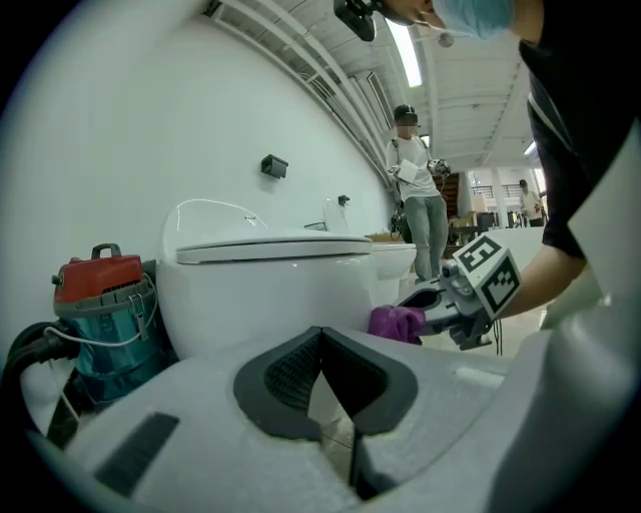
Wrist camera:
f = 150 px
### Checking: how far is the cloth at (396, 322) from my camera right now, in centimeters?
Around 16.7cm.

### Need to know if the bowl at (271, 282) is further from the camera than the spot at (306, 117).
No.

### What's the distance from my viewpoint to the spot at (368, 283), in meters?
Approximately 0.198m.

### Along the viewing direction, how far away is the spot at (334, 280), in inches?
About 6.5in.

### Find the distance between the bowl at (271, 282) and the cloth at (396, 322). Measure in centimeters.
Somewhere around 15.4cm.

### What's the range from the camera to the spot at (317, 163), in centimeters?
It's about 156.0cm away.

